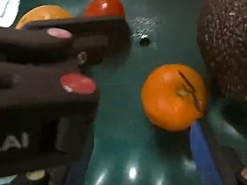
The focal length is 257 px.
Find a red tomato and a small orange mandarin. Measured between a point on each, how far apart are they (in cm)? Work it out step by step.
Red tomato: pixel (104, 7), depth ≈ 18.5 cm
Small orange mandarin: pixel (174, 102), depth ≈ 14.2 cm
Difference across the image ≈ 7.8 cm
Depth difference = 18.5 - 14.2 = 4.3 cm
Distance = √(difference across the image² + depth difference²) = √(7.8² + 4.3²) = 8.9 cm
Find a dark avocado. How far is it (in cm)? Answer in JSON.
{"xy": [244, 40], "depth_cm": 12.9}
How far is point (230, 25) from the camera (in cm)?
13.3
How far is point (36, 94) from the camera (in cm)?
5.1
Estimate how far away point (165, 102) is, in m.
0.143
